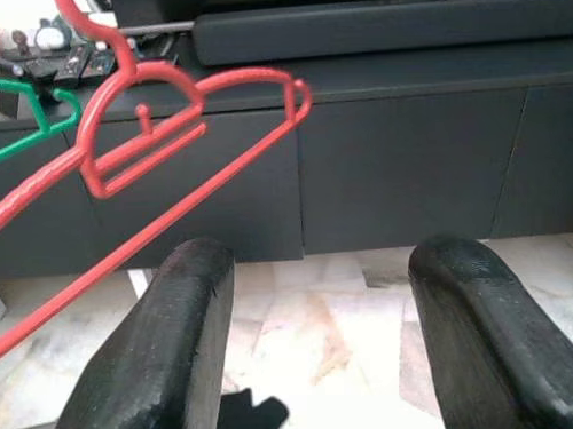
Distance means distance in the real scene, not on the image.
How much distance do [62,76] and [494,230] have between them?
2.800 feet

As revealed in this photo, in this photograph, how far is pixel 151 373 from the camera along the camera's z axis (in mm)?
58

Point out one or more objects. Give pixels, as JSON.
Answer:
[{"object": "red hanger", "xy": [151, 150]}]

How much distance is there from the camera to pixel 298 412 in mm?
878

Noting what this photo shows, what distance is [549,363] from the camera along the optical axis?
0.194ft

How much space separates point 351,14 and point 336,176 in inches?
11.30

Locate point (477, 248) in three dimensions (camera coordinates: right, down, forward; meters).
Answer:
(0.036, 0.007, 0.087)

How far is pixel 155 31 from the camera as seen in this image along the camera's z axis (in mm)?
924

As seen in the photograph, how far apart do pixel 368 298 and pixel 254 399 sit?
1.197 ft

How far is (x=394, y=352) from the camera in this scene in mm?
972

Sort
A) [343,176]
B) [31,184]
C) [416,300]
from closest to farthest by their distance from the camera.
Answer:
[416,300] → [31,184] → [343,176]

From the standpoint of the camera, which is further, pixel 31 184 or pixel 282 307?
pixel 282 307

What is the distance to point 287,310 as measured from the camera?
1.081 meters

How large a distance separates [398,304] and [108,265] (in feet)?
2.962

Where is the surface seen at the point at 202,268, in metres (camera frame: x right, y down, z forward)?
(-0.015, 0.009, 0.081)

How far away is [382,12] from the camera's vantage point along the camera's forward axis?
0.817 m

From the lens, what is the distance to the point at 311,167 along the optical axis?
2.632 feet

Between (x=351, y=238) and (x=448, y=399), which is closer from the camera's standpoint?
(x=448, y=399)
